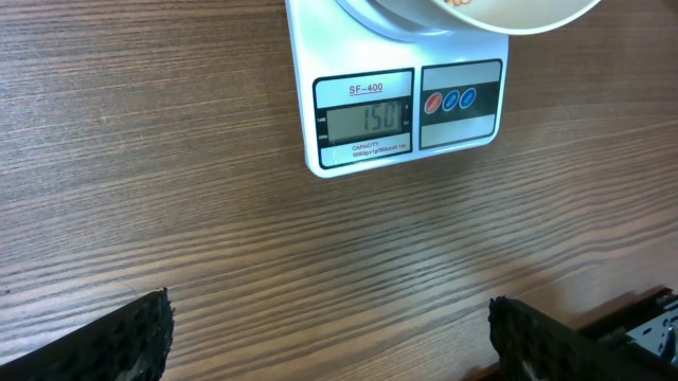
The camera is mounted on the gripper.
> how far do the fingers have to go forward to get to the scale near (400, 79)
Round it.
15 cm
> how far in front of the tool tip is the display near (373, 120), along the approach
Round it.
14 cm
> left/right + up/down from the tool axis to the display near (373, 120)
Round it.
2 cm to the right, 2 cm up
